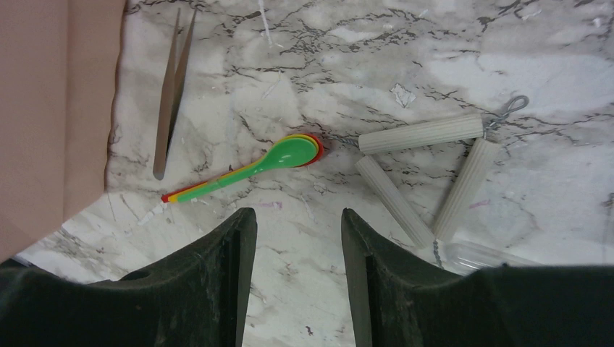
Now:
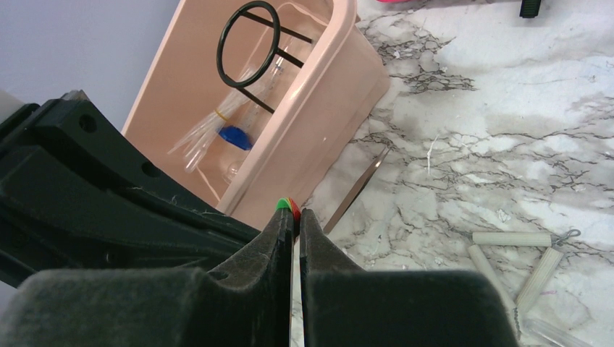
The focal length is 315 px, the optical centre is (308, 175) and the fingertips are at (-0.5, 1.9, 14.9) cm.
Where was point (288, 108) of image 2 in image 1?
out of view
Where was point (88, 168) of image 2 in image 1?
out of view
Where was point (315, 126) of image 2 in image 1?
out of view
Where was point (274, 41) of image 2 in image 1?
out of view
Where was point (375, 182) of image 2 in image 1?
[195, 80]
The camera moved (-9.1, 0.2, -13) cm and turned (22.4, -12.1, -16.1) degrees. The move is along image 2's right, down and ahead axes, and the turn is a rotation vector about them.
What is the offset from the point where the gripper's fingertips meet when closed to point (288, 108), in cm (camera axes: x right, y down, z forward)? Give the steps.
In image 1: out of view, so can't triangulate
Estimated depth ~ 22.6 cm
Right of the camera = (x - centre x) * depth / focal length = (288 - 308) * 22.6 / 315 = -1.4 cm
Down from the camera = (y - centre y) * depth / focal length = (108 - 175) * 22.6 / 315 = -4.8 cm
Offset = (right, down, depth) - fingertips = (-1.4, -4.8, 22.6) - (-0.5, 1.9, 14.9) = (-0.9, -6.7, 7.7) cm
Between the fingers? no
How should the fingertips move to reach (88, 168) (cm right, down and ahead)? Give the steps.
In image 1: out of view, so can't triangulate
Estimated depth ~ 13.3 cm
Right of the camera = (x - centre x) * depth / focal length = (88 - 308) * 13.3 / 315 = -9.3 cm
Down from the camera = (y - centre y) * depth / focal length = (168 - 175) * 13.3 / 315 = -0.3 cm
Offset = (right, down, depth) - fingertips = (-9.3, -0.3, 13.3) - (-0.5, 1.9, 14.9) = (-8.8, -2.2, -1.6) cm
Between the fingers? no
